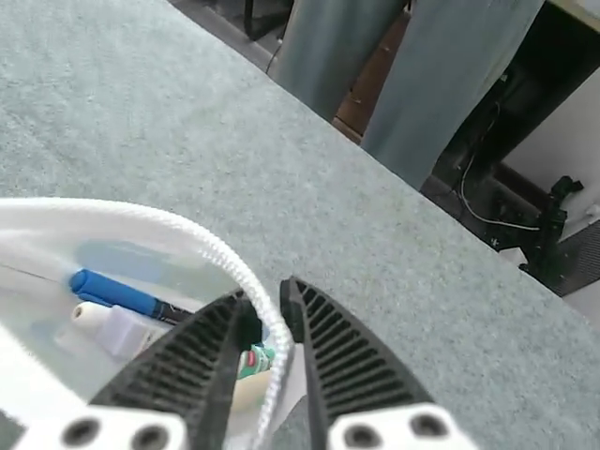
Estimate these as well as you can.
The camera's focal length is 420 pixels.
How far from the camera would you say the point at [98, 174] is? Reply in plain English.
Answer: The distance between the lens and the point at [98, 174] is 17.3in.
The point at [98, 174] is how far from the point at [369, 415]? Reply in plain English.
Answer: Straight-line distance, the point at [369, 415] to the point at [98, 174]: 16.8in.
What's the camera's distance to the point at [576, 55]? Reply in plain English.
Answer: Looking through the camera, the point at [576, 55] is about 53.7in away.
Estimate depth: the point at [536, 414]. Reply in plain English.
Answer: The point at [536, 414] sits 16.9in from the camera.
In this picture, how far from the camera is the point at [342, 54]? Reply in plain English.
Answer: Looking through the camera, the point at [342, 54] is about 36.9in away.
